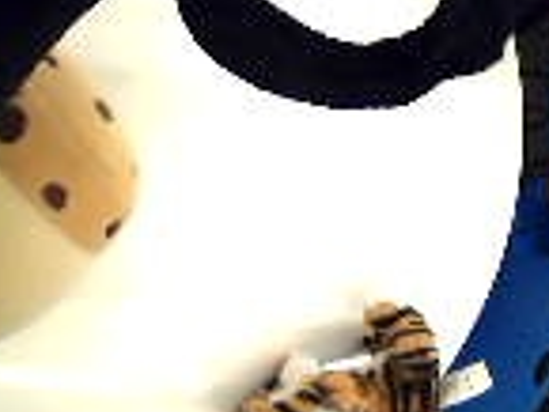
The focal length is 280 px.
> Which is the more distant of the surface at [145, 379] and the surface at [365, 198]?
surface at [365, 198]
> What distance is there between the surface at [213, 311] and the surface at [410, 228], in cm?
16.2
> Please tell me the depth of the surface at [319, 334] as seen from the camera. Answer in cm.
18.2
